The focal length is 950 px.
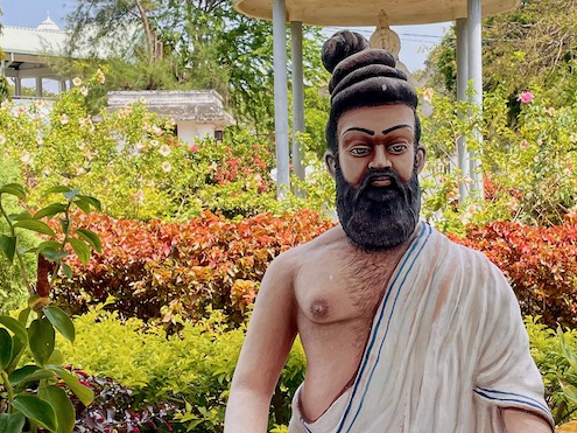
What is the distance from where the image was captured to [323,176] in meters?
7.55

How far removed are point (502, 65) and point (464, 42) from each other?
698 centimetres

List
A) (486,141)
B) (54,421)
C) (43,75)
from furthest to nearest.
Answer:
(43,75), (486,141), (54,421)

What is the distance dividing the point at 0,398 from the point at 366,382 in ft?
2.86

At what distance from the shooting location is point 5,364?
2.22 m

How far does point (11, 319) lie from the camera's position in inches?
87.7

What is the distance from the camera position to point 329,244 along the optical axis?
2.36 metres

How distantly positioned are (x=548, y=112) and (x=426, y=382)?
20.5ft

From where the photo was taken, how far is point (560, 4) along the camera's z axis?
14354 millimetres

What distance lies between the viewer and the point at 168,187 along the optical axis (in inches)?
394

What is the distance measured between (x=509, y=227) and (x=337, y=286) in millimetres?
3284

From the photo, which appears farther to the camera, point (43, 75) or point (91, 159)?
point (43, 75)

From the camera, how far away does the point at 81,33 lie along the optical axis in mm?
29526

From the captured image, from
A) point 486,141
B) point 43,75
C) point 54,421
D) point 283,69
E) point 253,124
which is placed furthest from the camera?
point 43,75

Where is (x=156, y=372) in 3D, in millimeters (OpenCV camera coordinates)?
(-415, 496, 3064)

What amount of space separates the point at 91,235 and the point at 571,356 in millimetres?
1249

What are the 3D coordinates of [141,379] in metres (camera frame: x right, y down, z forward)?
(-0.46, 0.51, 3.02)

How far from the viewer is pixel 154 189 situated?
9.44 meters

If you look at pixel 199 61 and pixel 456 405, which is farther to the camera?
pixel 199 61

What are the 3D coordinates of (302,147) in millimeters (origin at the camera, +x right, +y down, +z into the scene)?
(153, -710, 9882)

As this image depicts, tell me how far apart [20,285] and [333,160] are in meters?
2.58

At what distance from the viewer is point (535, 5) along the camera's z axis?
50.4 feet

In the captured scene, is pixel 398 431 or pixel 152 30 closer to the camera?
pixel 398 431
